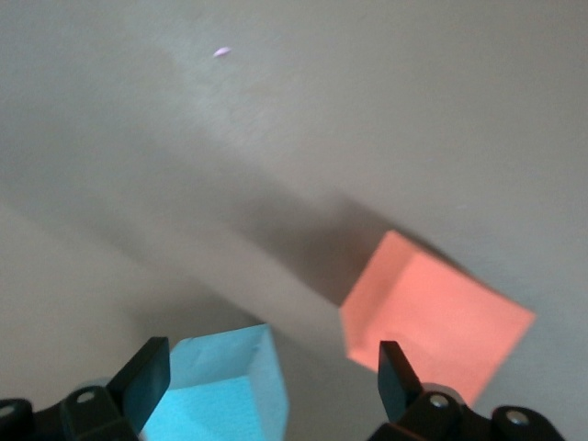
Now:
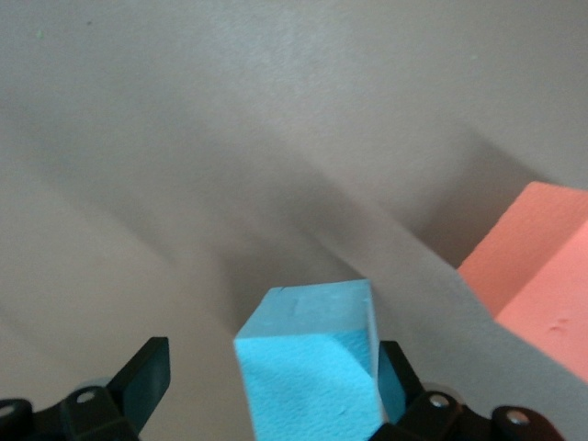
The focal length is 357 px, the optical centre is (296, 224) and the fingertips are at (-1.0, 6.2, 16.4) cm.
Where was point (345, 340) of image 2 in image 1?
[233, 388]
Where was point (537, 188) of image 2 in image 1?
[393, 236]
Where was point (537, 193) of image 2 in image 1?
[392, 240]
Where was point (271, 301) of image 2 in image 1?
[178, 354]
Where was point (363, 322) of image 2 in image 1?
[248, 370]
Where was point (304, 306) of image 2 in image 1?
[205, 356]
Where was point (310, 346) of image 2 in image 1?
[202, 396]
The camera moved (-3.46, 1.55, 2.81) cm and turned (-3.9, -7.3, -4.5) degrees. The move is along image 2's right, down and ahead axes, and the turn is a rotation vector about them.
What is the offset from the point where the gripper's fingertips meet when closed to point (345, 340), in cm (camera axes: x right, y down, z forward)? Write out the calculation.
Match in image 1: (233, 388)
Lens distortion: small
Without the rotation = (233, 388) rotated by (3.9, 7.3, 4.5) degrees = (269, 354)
Parallax in x = 269 - 345 = -76 px
Pixels from centre = 269 - 296 = -27 px
Depth = (focal length * move right - pixels from centre * move ahead) / parallax = (357 * (-3.46) - (-27) * 2.81) / (-76) = (-1235.22 - (-75.87)) / (-76) = -1159.35 / (-76) = 15.3 cm
Right of the camera = (x - centre x) * depth / focal length = (345 - 296) * 15.3 / 357 = 2.1 cm
Down from the camera = (y - centre y) * depth / focal length = (340 - 224) * 15.3 / 357 = 5.0 cm
From the fingertips = (right, down, depth) - fingertips = (2.1, 5.0, 15.3) - (-1.0, 6.2, 16.4) = (3.1, -1.2, -1.1) cm
Would closing now pinch that exact spot? maybe
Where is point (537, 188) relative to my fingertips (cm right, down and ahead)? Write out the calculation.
Match in image 1: (393, 236)
Lens distortion: small
Without the rotation = (393, 236) rotated by (3.9, 7.3, 4.5) degrees = (443, 221)
Parallax in x = 443 - 537 = -94 px
Pixels from centre = 443 - 296 = 147 px
Depth = (focal length * move right - pixels from centre * move ahead) / parallax = (357 * (-3.46) - 147 * 2.81) / (-94) = (-1235.22 - 413.07) / (-94) = -1648.29 / (-94) = 17.5 cm
Right of the camera = (x - centre x) * depth / focal length = (537 - 296) * 17.5 / 357 = 11.8 cm
Down from the camera = (y - centre y) * depth / focal length = (188 - 224) * 17.5 / 357 = -1.8 cm
From the fingertips = (right, down, depth) - fingertips = (11.8, -1.8, 17.5) - (-1.0, 6.2, 16.4) = (12.8, -8.0, 1.1) cm
Would closing now pinch that exact spot? no
